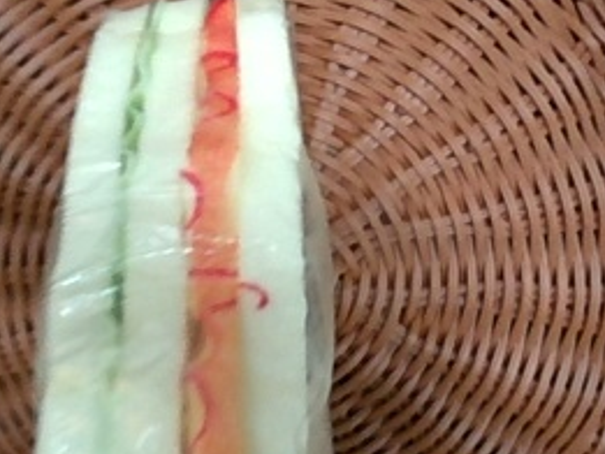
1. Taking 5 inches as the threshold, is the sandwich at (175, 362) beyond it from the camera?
Yes
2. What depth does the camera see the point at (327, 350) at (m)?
0.192 meters
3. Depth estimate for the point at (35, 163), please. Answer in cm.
24.4 centimeters
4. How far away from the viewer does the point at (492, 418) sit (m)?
0.251 meters
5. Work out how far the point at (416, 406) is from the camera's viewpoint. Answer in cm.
25.2 centimeters
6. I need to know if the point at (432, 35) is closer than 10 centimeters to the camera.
No
